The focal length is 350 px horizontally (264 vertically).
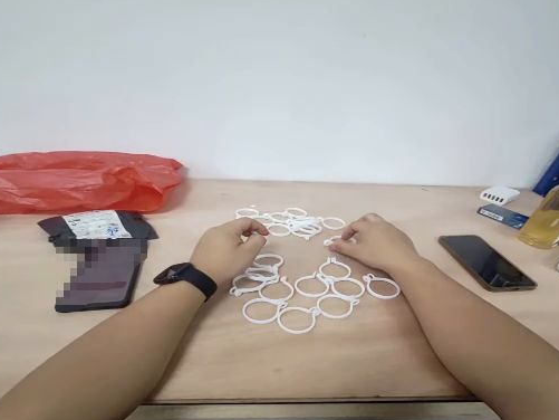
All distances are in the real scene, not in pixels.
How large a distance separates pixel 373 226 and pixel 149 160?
1.616ft

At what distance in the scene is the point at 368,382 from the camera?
0.32 metres

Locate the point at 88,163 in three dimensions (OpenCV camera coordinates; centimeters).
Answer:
(-37.7, -11.9, 70.4)

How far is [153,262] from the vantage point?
1.609 feet

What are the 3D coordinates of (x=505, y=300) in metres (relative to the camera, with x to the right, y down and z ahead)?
(0.300, 0.160, 0.441)

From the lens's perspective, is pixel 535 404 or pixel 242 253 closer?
pixel 535 404

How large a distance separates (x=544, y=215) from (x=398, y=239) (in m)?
0.32

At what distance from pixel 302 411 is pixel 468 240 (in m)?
0.43

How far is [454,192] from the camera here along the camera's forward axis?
0.79 m

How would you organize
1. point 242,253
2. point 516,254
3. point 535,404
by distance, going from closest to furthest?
point 535,404
point 242,253
point 516,254

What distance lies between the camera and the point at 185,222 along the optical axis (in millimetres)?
608

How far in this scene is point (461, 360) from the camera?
30.1 cm

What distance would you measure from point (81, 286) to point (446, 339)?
16.54 inches

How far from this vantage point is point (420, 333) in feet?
1.25

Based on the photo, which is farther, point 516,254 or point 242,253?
point 516,254

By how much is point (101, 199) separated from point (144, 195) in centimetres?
7.0

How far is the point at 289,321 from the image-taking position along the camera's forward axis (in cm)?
39.1

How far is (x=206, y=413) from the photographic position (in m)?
0.39

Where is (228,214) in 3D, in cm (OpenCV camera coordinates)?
(-9.5, 1.3, 64.5)

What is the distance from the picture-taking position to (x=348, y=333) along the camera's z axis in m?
0.38

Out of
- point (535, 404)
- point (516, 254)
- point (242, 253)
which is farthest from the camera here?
point (516, 254)

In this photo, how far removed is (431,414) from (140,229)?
21.57 inches
